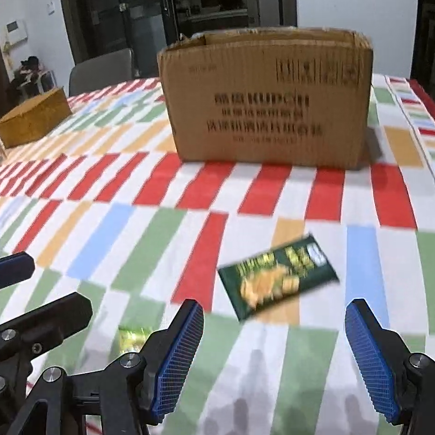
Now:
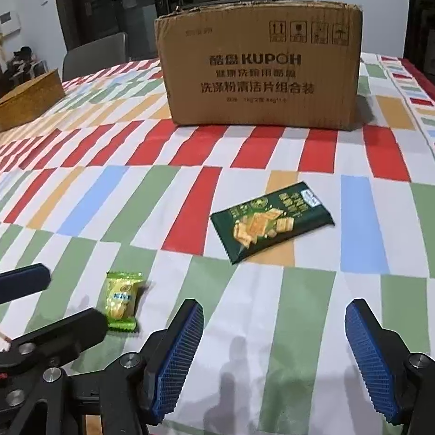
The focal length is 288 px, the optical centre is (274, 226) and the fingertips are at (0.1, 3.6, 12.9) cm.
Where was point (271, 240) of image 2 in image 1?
[277, 300]
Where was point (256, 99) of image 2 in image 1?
[263, 139]
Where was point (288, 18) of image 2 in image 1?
[295, 57]
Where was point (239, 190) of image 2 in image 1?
[246, 241]
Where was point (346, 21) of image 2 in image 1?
[356, 60]
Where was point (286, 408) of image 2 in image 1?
out of view
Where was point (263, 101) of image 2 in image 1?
[270, 141]
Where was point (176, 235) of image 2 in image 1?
[185, 288]
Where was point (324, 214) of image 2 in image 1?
[330, 273]
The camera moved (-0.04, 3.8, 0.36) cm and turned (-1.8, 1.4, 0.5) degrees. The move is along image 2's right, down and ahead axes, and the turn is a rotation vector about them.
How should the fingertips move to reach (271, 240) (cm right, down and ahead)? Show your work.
Same point in image 1: (277, 300)
Lens distortion: small
Without the rotation = (277, 300) rotated by (1.8, -1.4, -0.5) degrees = (271, 290)
Disparity in y = 290 − 240 = 50 px
Pixels from centre = 290 − 226 = 64 px
Depth = (focal length × move down − pixels from centre × move ahead) ÷ disparity = (288 × 3.8 − 64 × 0.36) ÷ 50 = (1094.4 − 23.04) ÷ 50 = 1071.36 ÷ 50 = 21.4 cm
Right of the camera = (x − centre x) × depth ÷ focal length = (271 − 274) × 21.4 ÷ 288 = -0.2 cm
Down from the camera = (y − centre y) × depth ÷ focal length = (240 − 226) × 21.4 ÷ 288 = 1.0 cm
Offset = (right, down, depth) − fingertips = (-0.2, 1.0, 21.4) − (0.1, 3.6, 12.9) = (-0.3, -2.6, 8.5) cm
Is that point where the fingertips would close? no
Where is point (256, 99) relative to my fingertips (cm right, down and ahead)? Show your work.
Same point in image 1: (263, 139)
Lens distortion: too large to triangulate
Estimated depth ≈ 30.9 cm
Right of the camera ≈ -2.0 cm
Down from the camera ≈ -14.7 cm
Offset = (right, down, depth) − fingertips = (-2.0, -14.7, 30.9) − (0.1, 3.6, 12.9) = (-2.1, -18.3, 18.0) cm
Is that point where the fingertips would close? no
